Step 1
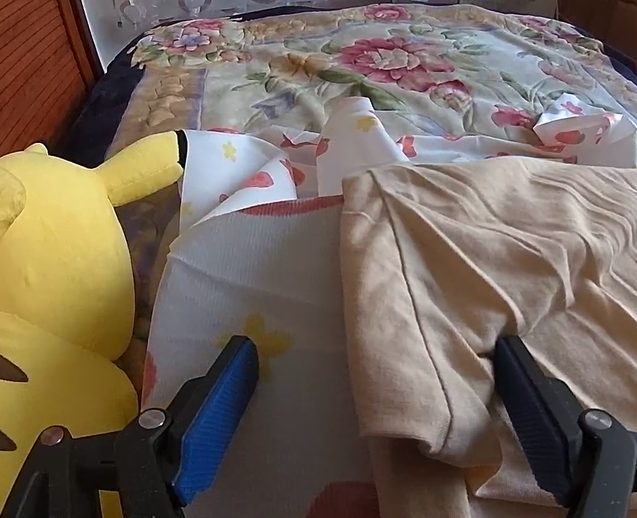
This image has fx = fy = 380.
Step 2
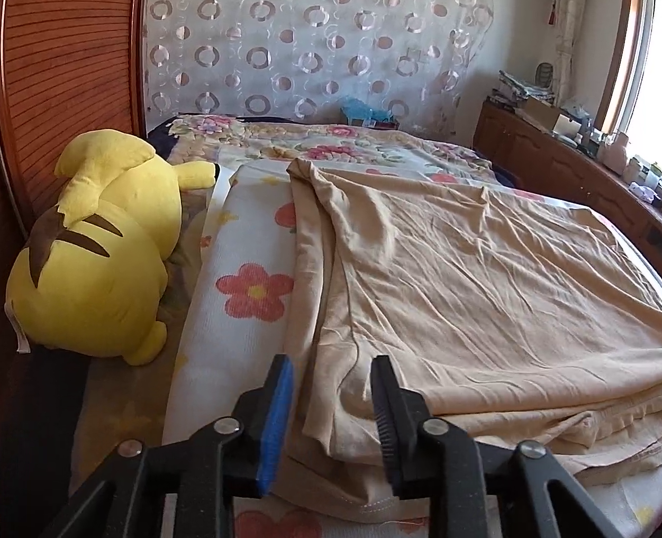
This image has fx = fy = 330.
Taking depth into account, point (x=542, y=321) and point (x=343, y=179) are 23.1 centimeters apart.
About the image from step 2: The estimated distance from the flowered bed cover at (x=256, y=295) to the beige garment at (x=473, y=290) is 16.0 centimeters.
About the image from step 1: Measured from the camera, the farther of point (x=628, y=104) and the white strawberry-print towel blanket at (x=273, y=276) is point (x=628, y=104).
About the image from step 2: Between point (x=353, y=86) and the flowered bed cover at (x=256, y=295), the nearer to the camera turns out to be the flowered bed cover at (x=256, y=295).
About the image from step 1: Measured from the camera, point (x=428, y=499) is 8.0 centimeters away.
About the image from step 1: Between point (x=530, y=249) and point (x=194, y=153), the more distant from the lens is point (x=194, y=153).
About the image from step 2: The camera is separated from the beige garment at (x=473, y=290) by 23.5 centimeters.
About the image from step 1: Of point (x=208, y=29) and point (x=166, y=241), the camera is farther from point (x=208, y=29).
